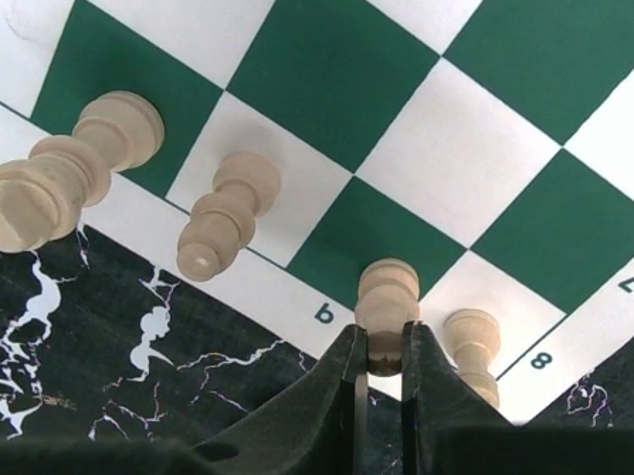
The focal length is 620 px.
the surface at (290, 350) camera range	20 centimetres
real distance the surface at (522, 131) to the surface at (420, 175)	3 centimetres
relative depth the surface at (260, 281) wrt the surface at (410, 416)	9 centimetres
